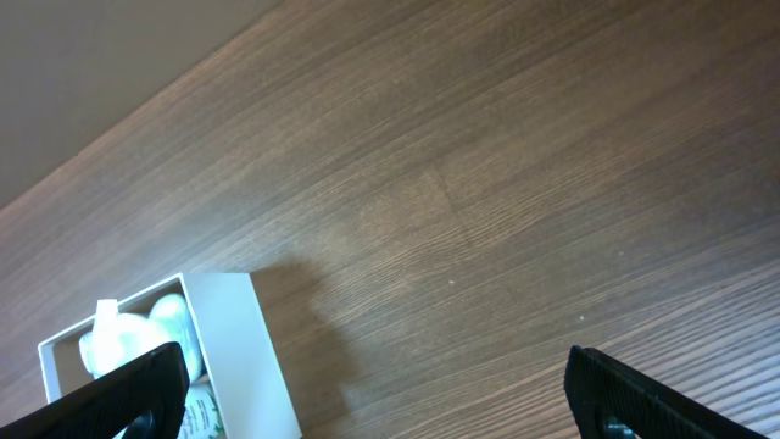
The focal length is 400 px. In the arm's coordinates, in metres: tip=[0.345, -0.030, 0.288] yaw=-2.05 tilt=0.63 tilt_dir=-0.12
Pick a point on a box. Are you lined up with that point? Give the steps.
Box: pixel (241, 365)
Where the gripper would land, going straight down: (464, 301)
Offset right in the picture ≈ -0.205 m
Offset up in the picture ≈ -0.060 m
Picture right, in the arm's axes = (cos(yaw), sin(yaw)) = (cos(-2.05), sin(-2.05)) = (-0.461, -0.887)
Picture up, in the arm's axes = (-sin(yaw), cos(yaw)) = (0.887, -0.461)
Move = offset right × picture right + offset up × picture up = -0.205 × (-0.461, -0.887) + (-0.060) × (0.887, -0.461) = (0.041, 0.209) m
Goal = tip + move = (0.345, -0.030) + (0.041, 0.209) = (0.386, 0.179) m
Length of the move = √(0.041² + 0.209²) = 0.213 m
Lined up (within 0.02 m)? 0.213 ≥ 0.02, so no
